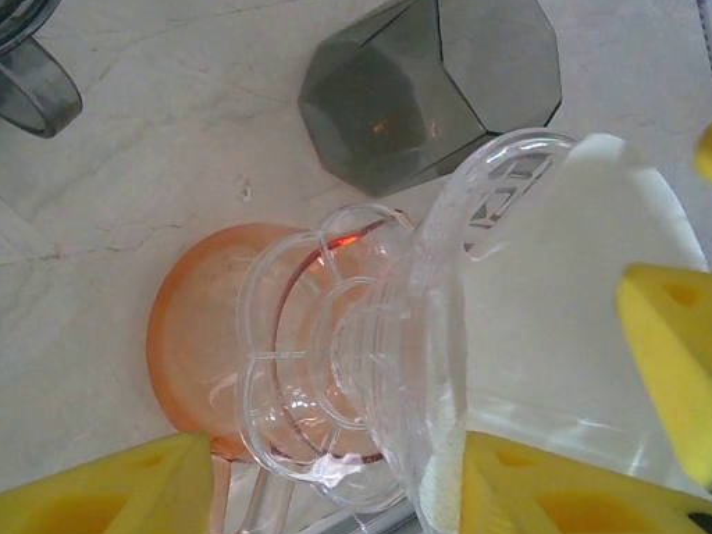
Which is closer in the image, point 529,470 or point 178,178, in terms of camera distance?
point 529,470

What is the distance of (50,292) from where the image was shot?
203mm

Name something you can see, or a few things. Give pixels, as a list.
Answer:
- clear dripper (346, 378)

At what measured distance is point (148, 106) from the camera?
233 millimetres

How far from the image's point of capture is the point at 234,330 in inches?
9.74

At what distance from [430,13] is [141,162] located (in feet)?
0.439

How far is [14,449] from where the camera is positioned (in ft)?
0.630

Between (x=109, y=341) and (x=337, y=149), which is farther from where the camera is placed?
(x=337, y=149)

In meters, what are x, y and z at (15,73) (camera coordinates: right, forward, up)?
(-0.090, 0.137, 0.051)

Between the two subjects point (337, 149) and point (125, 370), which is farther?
point (337, 149)

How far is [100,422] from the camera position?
0.691ft

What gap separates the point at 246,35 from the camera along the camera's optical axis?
10.47 inches

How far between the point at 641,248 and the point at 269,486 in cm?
12.7

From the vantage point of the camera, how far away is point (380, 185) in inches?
11.22

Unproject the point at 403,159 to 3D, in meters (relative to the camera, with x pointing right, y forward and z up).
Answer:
(0.022, 0.252, 0.050)

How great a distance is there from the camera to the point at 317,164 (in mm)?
285

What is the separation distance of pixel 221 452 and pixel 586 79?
1.339 feet

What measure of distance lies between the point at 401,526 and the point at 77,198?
23.0 cm
